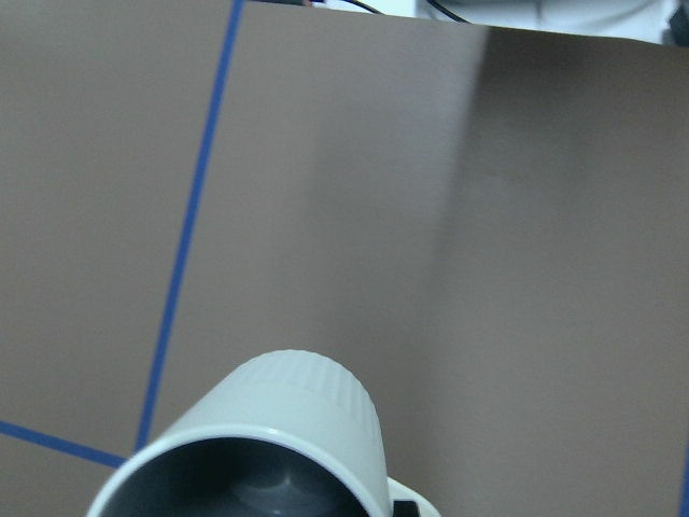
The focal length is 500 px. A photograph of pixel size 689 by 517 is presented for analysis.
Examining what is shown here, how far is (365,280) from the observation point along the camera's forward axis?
0.393 metres

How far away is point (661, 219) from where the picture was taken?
0.361m

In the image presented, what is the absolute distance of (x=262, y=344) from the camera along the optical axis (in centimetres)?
40.2

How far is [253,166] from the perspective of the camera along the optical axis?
41.8 cm

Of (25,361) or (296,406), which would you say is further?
(25,361)

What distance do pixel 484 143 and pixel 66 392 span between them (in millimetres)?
406

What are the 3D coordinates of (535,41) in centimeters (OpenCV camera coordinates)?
(14.8, -16.9, 38.9)

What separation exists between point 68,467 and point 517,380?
0.375 meters

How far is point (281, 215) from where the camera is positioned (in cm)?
41.0

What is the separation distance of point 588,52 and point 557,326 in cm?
21.1

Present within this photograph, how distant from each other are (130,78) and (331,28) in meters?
0.185

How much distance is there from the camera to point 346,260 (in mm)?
398

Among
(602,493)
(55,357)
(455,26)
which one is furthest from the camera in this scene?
(55,357)

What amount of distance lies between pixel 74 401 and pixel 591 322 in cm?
42.2

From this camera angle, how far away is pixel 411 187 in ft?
1.293

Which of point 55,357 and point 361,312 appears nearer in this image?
point 361,312

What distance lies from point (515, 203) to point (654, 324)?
130 mm

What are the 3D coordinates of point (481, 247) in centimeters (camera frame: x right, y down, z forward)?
(10.4, -0.7, 38.1)

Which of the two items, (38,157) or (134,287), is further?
(38,157)

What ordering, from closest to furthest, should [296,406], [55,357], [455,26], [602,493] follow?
[296,406]
[602,493]
[455,26]
[55,357]

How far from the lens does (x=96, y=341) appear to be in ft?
1.399

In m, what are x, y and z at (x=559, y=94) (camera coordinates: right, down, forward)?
(0.164, -0.125, 0.382)

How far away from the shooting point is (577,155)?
0.375m
